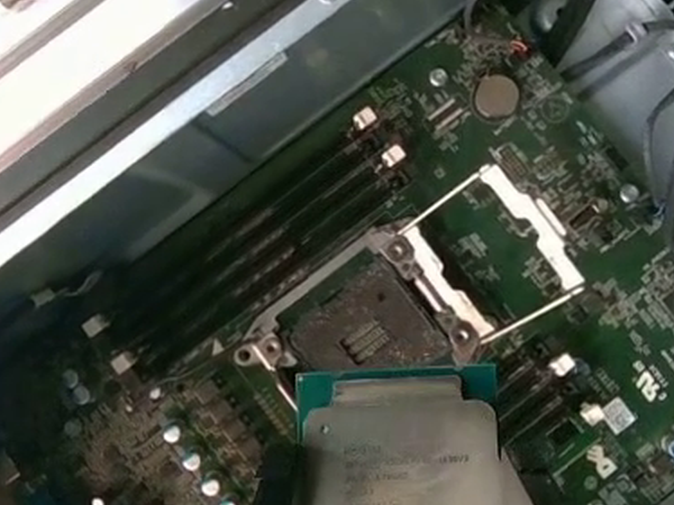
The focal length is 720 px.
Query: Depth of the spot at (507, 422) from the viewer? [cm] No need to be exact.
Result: 32 cm
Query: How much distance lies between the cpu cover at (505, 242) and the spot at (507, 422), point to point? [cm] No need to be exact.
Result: 8 cm
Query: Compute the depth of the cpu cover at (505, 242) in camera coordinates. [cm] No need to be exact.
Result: 32 cm
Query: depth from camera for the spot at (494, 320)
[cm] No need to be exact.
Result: 32 cm
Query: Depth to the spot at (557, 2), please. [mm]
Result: 332 mm
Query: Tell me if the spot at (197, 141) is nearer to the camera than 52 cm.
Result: yes
